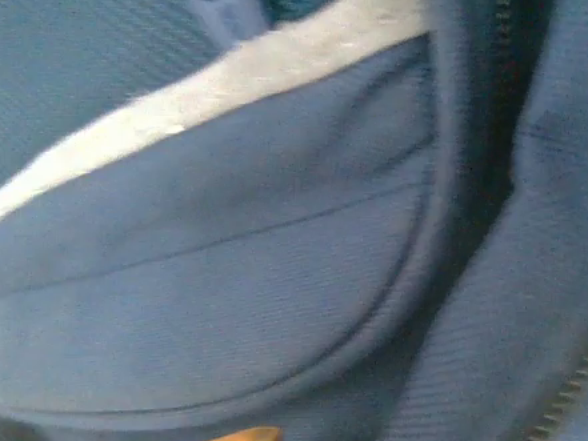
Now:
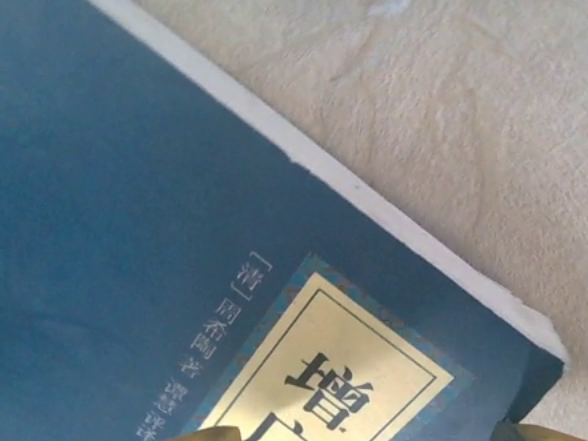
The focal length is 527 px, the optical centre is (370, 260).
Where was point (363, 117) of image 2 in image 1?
out of view
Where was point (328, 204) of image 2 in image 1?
out of view
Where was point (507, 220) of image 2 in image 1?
out of view
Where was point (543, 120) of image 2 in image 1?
out of view
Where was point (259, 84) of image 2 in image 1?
out of view
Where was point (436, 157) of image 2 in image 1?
out of view
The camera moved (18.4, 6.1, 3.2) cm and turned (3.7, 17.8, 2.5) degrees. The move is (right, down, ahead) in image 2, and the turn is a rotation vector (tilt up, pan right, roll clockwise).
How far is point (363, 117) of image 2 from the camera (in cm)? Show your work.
In image 1: out of view, so can't triangulate
Estimated depth: about 9.1 cm
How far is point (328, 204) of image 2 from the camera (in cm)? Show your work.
In image 1: out of view, so can't triangulate
Estimated depth: about 8.5 cm
